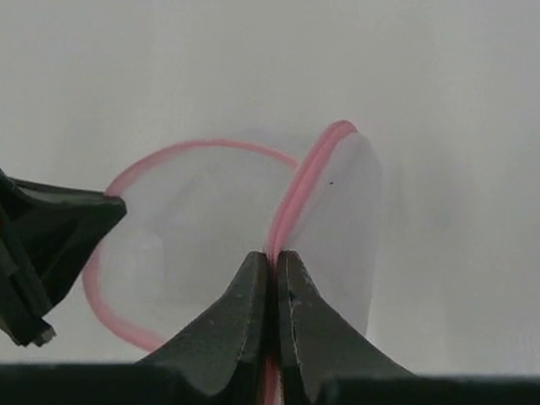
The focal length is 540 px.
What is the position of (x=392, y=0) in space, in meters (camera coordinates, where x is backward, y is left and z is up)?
(-0.466, -0.109, 0.179)

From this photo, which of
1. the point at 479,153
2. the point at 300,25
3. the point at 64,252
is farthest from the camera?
the point at 300,25

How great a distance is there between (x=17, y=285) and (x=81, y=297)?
0.675 ft

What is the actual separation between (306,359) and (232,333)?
0.65 inches

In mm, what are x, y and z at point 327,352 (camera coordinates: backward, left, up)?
(-80, -9, -22)

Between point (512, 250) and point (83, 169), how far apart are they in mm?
370

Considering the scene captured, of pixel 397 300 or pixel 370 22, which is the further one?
pixel 370 22

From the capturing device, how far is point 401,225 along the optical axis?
0.400 m

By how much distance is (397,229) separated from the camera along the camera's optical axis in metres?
0.400

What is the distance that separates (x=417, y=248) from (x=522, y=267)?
73mm

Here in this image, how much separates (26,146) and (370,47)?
339mm

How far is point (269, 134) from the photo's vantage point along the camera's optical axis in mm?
455

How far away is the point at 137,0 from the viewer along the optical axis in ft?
1.792

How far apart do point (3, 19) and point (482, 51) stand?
50.3 cm

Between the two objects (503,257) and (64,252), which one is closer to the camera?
(64,252)

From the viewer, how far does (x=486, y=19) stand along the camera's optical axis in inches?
17.15

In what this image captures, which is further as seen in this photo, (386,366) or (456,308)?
(456,308)

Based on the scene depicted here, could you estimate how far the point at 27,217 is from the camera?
266 mm

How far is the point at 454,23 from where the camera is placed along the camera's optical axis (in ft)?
1.451

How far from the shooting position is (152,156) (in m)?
0.481

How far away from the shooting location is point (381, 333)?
38.0 cm

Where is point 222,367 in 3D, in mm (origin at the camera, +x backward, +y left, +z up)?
(-73, 6, -22)

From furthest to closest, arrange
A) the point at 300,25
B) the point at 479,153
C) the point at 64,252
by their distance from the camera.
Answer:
1. the point at 300,25
2. the point at 479,153
3. the point at 64,252
